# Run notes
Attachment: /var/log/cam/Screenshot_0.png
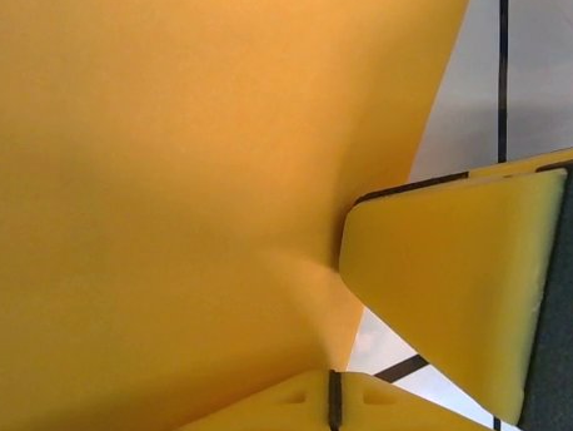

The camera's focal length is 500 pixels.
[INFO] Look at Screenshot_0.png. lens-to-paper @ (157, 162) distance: 2.9 in
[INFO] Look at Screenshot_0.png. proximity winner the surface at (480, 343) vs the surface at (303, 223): the surface at (480, 343)
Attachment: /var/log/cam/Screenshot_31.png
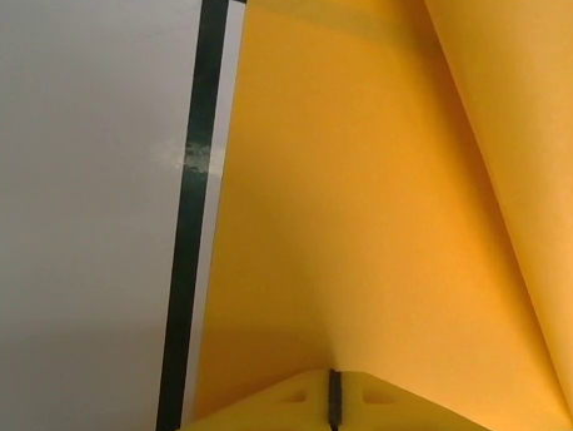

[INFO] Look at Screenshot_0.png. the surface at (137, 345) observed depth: 2.9 in
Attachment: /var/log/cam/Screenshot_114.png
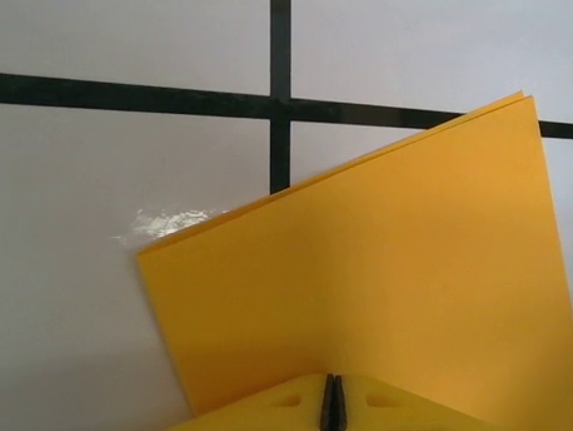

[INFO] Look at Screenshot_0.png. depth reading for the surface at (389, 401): 3.0 in
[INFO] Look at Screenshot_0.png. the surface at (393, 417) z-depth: 2.8 in
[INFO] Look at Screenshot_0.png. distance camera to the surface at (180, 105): 2.9 in
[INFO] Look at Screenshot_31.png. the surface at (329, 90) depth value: 3.4 in
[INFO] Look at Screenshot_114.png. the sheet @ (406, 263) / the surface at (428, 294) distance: 0.4 in
